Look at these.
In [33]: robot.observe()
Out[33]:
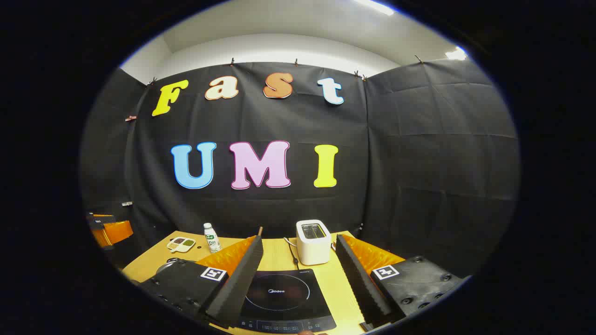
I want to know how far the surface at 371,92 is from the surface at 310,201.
1165 mm

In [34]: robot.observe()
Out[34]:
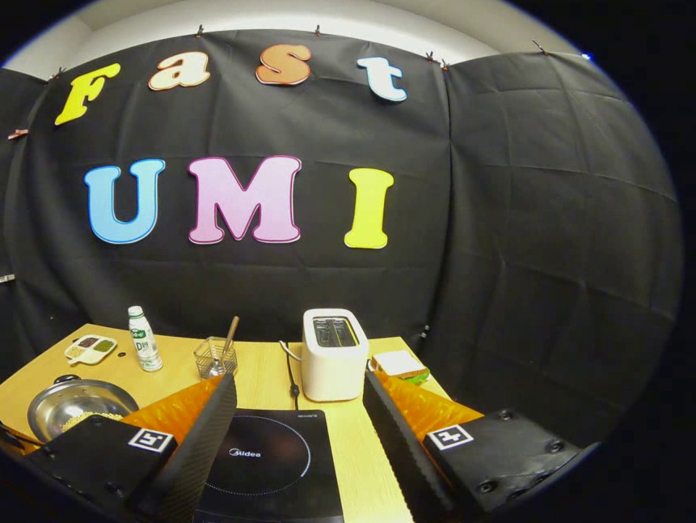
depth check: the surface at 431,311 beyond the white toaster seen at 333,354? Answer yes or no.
Yes

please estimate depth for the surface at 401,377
538 mm

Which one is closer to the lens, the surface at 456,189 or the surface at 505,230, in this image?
The surface at 505,230

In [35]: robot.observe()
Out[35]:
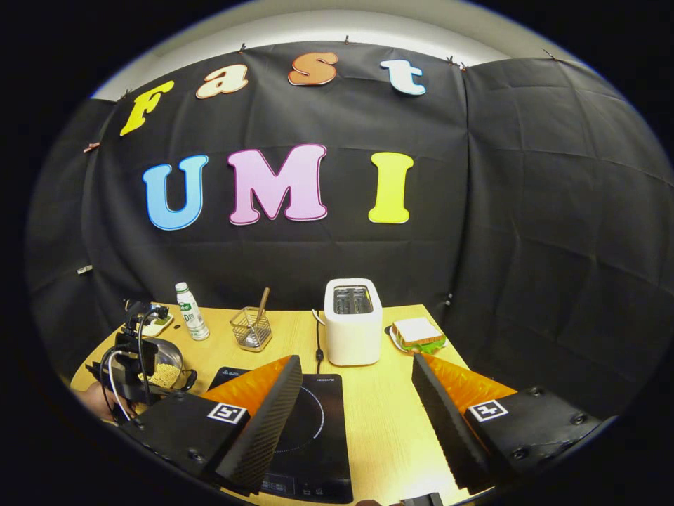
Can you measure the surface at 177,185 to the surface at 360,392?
1021 mm

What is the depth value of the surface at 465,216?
880 mm

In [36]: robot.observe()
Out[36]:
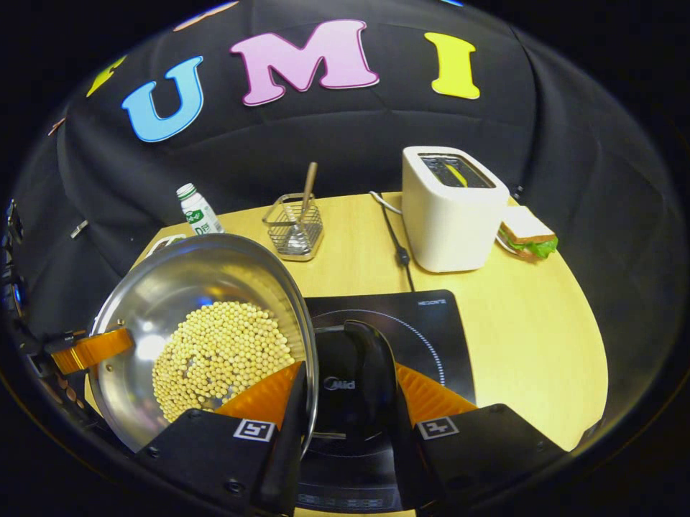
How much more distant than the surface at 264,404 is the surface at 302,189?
618 mm

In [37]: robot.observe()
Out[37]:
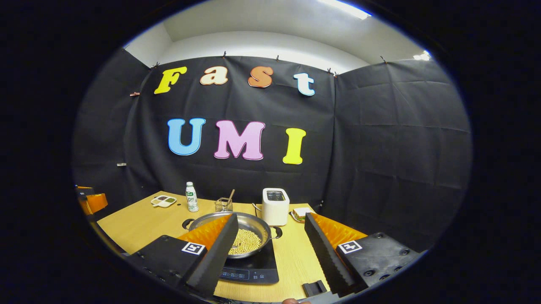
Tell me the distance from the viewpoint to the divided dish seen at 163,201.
626 mm

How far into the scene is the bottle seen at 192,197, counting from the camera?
631 mm

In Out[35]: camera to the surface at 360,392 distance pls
382 mm

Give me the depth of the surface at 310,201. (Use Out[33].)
972 mm

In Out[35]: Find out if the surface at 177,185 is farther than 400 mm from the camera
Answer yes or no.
Yes

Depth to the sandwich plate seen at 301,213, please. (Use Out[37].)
651 mm

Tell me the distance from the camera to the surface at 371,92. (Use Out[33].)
1027 mm

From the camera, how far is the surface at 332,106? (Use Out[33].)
1006 mm

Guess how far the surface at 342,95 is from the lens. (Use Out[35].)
701 mm

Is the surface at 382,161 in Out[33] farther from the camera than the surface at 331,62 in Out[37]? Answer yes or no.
No

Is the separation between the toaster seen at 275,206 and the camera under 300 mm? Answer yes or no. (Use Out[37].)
No

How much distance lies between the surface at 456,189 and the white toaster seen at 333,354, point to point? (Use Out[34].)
894 mm

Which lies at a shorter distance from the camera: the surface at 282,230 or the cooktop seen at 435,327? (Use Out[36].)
The cooktop seen at 435,327

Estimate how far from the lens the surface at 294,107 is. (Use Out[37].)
1060 mm

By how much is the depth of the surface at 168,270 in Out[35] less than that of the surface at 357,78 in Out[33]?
291 mm

